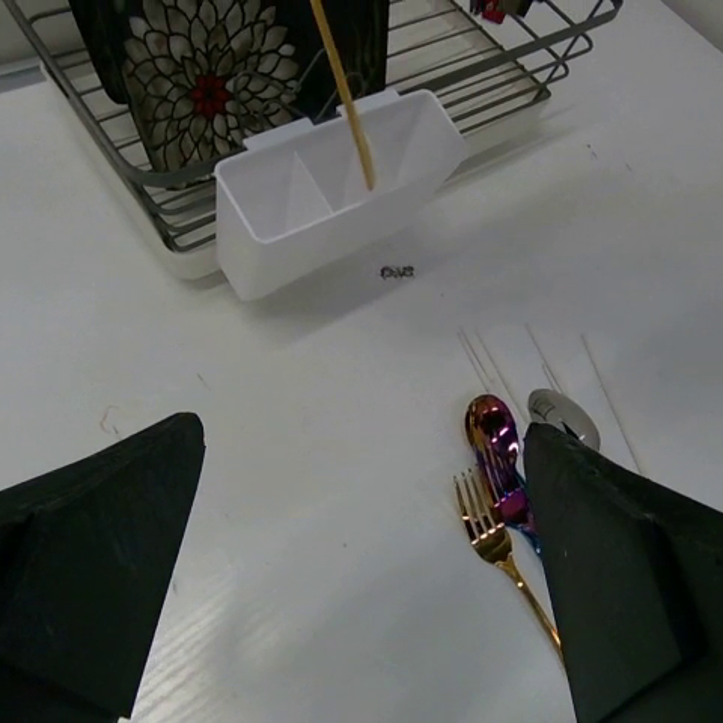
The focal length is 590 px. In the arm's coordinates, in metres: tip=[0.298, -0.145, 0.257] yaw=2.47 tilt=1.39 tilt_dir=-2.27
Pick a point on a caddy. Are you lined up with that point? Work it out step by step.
Caddy: at (279, 241)
Where the gripper would land, going straight down: (303, 585)
Gap right in the picture: about -0.032 m
Gap up in the picture: about 0.151 m
Picture right, in the arm's axes = (cos(yaw), sin(yaw)) = (cos(2.47), sin(2.47)) = (-0.783, 0.622)
Picture up, in the arm's axes = (-sin(yaw), cos(yaw)) = (-0.622, -0.783)
Move = gap right * picture right + gap up * picture up = -0.032 * (-0.783, 0.622) + 0.151 * (-0.622, -0.783) = (-0.069, -0.138) m
Target = tip + move = (0.298, -0.145) + (-0.069, -0.138) = (0.229, -0.283) m
Distance to move = sqrt((-0.069)^2 + (-0.138)^2) = 0.154 m
Lined up (within 0.02 m)? 0.154 >= 0.02, so no
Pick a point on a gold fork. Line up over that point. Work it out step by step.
Gold fork: at (482, 512)
Where the gripper would land, going straight down: (303, 585)
Gap right in the picture: about 0.117 m
Gap up in the picture: about 0.051 m
Picture right, in the arm's axes = (cos(yaw), sin(yaw)) = (cos(2.47), sin(2.47)) = (-0.783, 0.622)
Picture up, in the arm's axes = (-sin(yaw), cos(yaw)) = (-0.622, -0.783)
Move = gap right * picture right + gap up * picture up = 0.117 * (-0.783, 0.622) + 0.051 * (-0.622, -0.783) = (-0.123, 0.033) m
Target = tip + move = (0.298, -0.145) + (-0.123, 0.033) = (0.175, -0.112) m
Distance to move = sqrt((-0.123)^2 + 0.033^2) = 0.127 m
Lined up before the move (within 0.02 m)? 0.127 >= 0.02, so no
